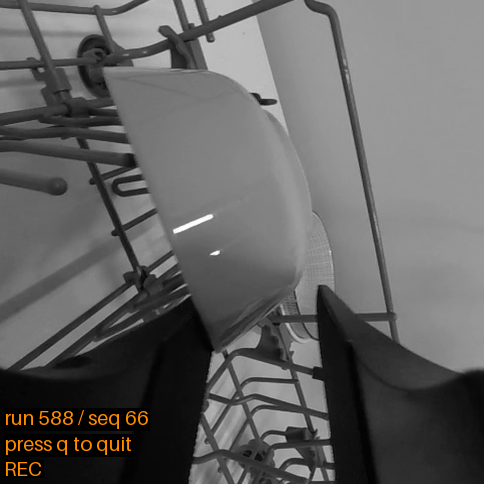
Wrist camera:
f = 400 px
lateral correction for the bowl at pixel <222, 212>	Left.
